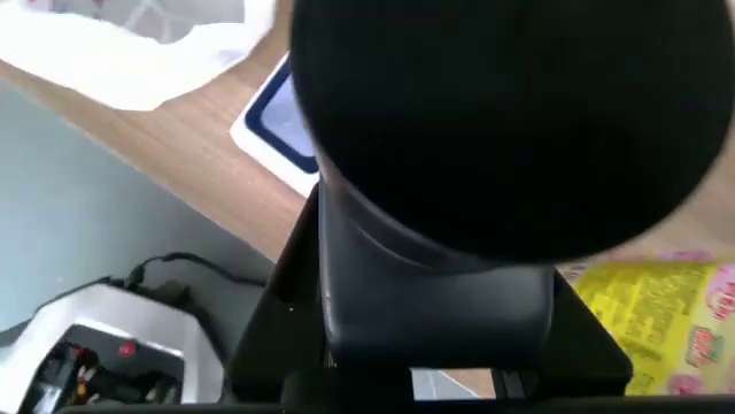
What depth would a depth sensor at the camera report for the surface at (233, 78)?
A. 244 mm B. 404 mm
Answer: B. 404 mm
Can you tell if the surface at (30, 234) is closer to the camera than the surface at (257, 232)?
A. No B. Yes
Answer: A. No
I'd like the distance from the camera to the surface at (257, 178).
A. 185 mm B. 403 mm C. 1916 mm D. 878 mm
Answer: B. 403 mm
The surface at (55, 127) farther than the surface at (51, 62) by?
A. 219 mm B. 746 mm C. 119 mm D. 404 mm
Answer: B. 746 mm
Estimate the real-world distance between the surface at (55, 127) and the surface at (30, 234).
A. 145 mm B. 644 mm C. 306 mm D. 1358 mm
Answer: C. 306 mm
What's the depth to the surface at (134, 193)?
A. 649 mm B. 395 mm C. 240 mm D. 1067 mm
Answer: D. 1067 mm
